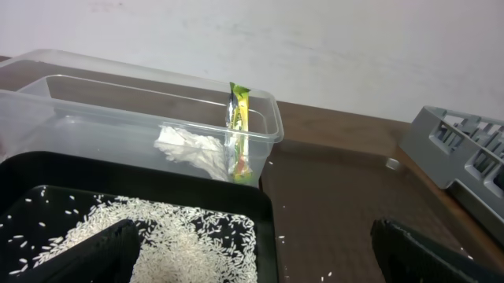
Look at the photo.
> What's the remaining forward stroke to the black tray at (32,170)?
152 mm
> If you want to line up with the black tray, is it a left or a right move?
left
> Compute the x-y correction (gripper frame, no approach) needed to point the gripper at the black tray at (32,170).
left: 230 mm; down: 70 mm
